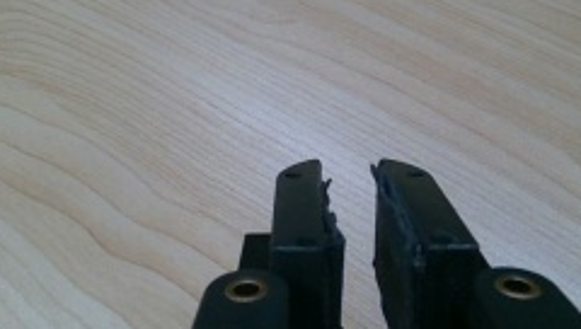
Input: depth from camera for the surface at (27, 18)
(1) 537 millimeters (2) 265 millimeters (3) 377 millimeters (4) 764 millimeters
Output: 2
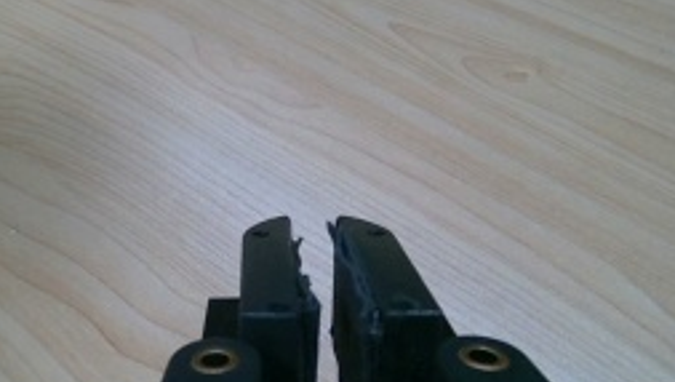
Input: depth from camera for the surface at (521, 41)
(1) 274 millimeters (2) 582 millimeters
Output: 1
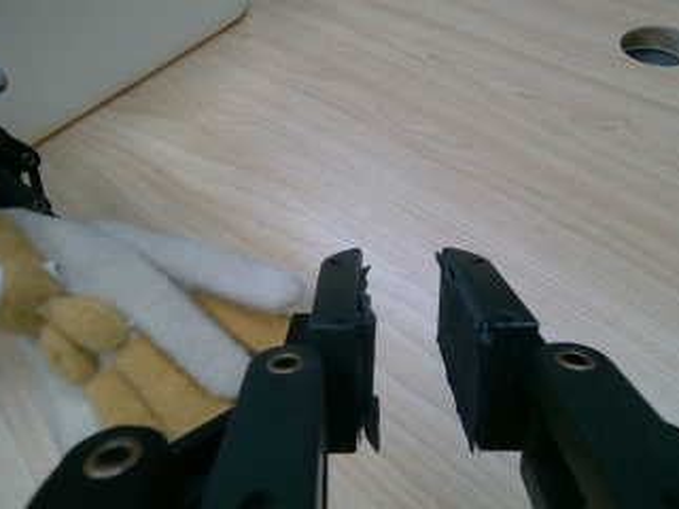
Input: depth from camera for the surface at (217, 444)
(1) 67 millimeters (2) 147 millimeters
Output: 1
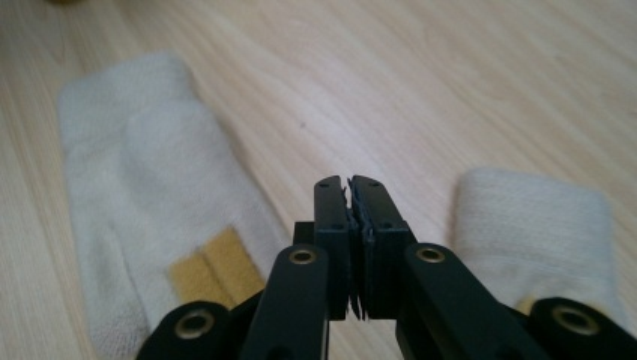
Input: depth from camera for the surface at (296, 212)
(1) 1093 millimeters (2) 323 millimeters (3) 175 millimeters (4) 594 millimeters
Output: 3
